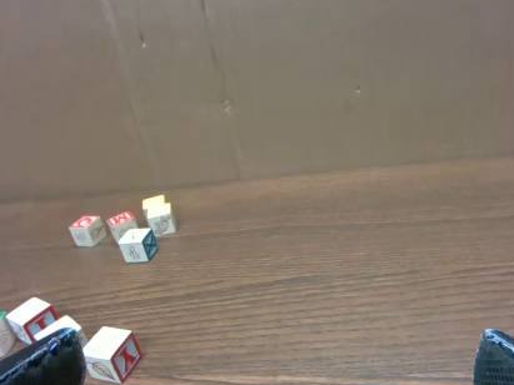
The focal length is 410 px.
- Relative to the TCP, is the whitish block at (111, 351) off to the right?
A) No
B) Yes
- A)
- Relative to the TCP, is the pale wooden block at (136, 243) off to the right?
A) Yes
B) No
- B)
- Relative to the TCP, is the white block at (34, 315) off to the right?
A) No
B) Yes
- A)
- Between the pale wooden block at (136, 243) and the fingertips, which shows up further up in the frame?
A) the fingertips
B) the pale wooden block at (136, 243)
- B)
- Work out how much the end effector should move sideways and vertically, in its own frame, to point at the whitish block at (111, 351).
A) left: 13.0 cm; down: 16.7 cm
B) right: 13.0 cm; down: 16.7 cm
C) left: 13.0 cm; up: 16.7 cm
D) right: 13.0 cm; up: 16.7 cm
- A)
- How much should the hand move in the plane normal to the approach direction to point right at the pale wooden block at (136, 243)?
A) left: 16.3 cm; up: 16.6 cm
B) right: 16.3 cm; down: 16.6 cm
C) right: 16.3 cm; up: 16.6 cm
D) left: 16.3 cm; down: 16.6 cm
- D)
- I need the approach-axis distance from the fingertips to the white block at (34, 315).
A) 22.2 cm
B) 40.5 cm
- A)
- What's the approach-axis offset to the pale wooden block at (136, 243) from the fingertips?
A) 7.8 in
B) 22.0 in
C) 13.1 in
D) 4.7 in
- C)
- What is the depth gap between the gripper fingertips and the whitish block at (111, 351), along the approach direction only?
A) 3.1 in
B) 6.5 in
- B)
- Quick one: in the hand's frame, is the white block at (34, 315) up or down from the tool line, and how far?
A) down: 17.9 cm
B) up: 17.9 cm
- A)
